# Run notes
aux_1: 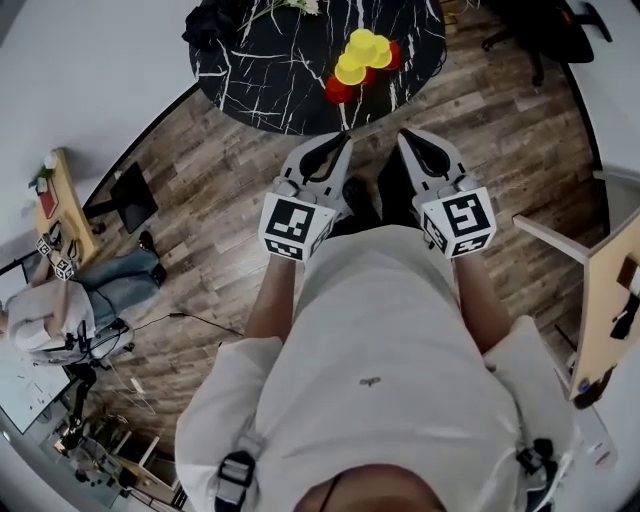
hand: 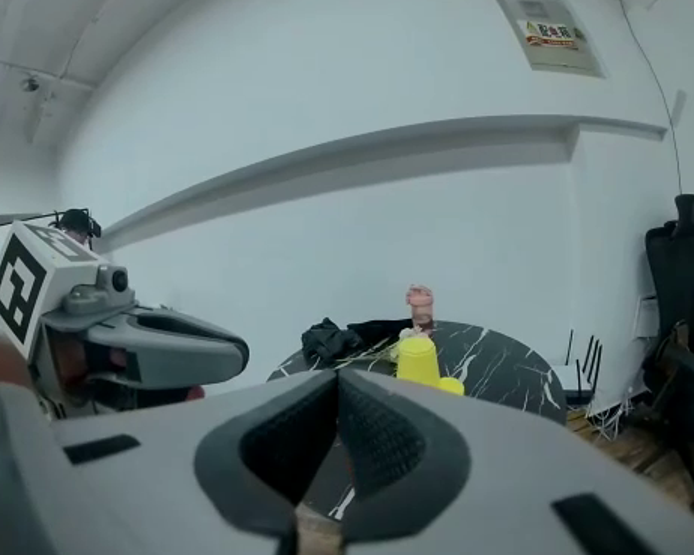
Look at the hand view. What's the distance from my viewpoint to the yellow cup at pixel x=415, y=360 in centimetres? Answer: approx. 29.3 centimeters
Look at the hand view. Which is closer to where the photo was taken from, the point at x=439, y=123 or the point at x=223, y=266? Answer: the point at x=439, y=123
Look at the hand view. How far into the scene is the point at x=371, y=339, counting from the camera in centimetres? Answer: approx. 80.0 centimeters
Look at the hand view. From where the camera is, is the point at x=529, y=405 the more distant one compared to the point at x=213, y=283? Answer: no
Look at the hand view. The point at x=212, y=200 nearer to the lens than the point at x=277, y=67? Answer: no
